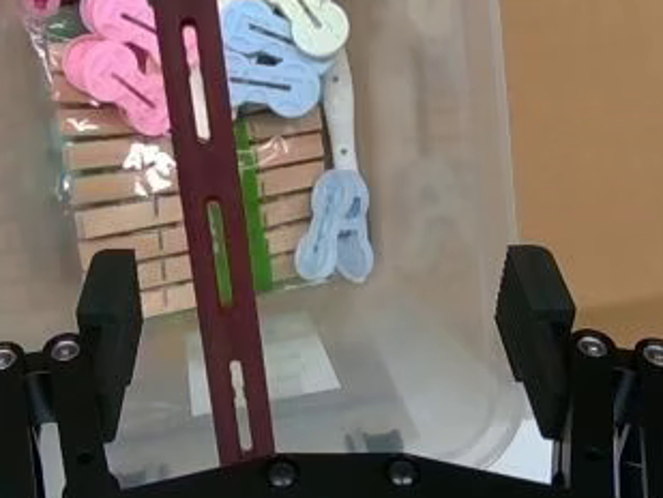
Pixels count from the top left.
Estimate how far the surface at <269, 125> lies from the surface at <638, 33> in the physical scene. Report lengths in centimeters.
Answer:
roughly 19.5 cm
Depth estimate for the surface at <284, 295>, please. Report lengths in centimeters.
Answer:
I'd estimate 44.0 cm.
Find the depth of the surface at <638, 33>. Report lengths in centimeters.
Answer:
Roughly 43.1 cm from the viewpoint.
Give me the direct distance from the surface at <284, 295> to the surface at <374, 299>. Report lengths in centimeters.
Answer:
Approximately 4.7 cm.
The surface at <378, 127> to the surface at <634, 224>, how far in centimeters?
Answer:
It comes to 15.0 cm.
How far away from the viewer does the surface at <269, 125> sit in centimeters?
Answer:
39.5 cm or so.
